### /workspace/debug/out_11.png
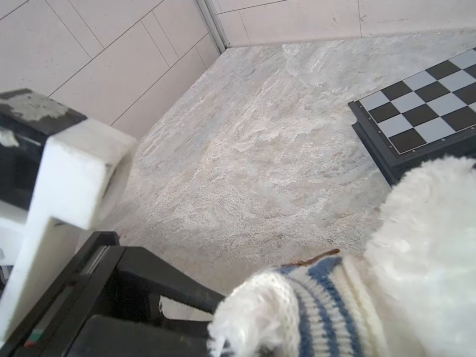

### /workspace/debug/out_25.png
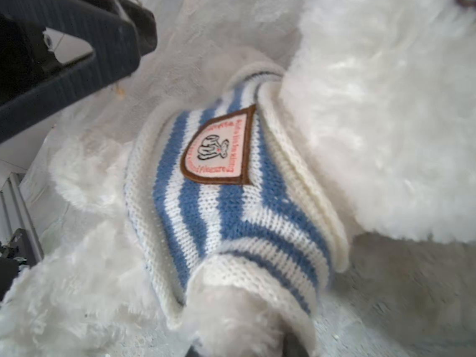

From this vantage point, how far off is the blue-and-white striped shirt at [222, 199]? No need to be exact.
~111 millimeters
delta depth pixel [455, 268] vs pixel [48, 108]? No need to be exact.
~32 millimeters
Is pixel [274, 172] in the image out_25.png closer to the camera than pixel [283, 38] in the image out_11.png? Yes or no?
yes
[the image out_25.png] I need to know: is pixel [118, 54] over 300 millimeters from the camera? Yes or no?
no
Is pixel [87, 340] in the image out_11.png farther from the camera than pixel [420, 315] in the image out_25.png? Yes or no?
no
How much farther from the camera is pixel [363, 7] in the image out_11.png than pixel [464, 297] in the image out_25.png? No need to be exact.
405 millimeters
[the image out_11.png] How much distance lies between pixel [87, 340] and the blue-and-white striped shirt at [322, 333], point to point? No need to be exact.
~92 millimeters
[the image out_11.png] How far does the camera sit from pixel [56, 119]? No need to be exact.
~102 millimeters
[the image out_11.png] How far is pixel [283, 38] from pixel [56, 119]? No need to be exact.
~692 millimeters
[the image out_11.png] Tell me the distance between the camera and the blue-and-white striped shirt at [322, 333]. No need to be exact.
~95 millimeters
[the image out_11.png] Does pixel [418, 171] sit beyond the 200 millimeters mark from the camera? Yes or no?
no
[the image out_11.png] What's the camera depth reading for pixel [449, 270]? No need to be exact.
~92 millimeters
